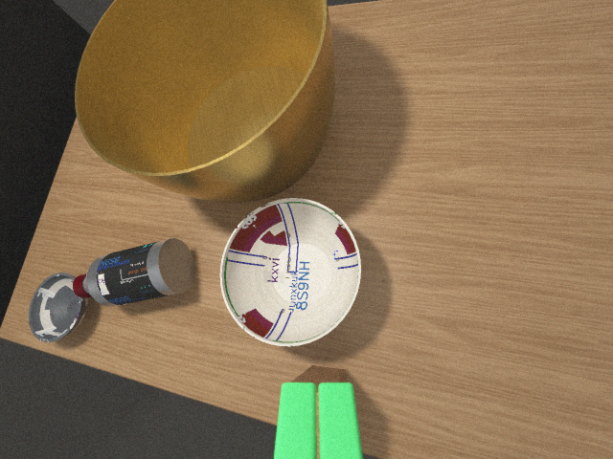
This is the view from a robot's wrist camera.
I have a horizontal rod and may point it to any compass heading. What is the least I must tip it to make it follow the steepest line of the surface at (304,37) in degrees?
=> Roughly 77 degrees.
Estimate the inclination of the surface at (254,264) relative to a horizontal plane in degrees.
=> Roughly 50 degrees.
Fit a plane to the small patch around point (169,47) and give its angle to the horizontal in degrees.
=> Roughly 81 degrees.
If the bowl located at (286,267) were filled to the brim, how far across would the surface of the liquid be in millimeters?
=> Roughly 138 millimetres.
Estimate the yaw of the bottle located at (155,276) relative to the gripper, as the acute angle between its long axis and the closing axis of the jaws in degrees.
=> Roughly 9 degrees.
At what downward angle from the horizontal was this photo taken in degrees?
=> Roughly 70 degrees.
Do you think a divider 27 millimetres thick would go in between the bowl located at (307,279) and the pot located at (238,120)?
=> Nope.
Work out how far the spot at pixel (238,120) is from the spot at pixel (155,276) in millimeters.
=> Roughly 234 millimetres.
